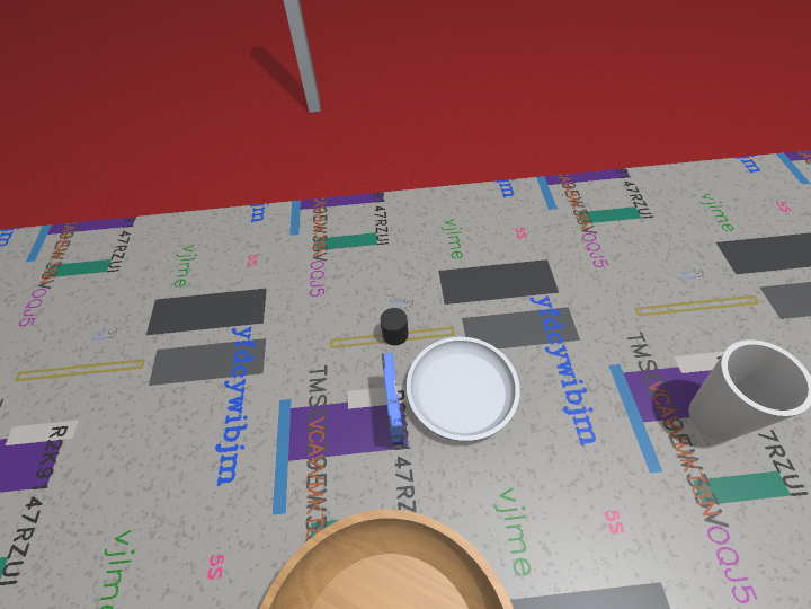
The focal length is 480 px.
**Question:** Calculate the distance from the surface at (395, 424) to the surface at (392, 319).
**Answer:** About 0.090 metres

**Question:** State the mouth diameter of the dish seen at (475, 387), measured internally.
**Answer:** About 0.072 metres

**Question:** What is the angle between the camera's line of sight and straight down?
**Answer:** About 35°

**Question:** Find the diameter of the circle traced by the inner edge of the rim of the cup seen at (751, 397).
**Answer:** About 0.042 metres

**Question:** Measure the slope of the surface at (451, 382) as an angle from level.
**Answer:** About 0°

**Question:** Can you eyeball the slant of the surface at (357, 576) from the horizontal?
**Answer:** About 0°

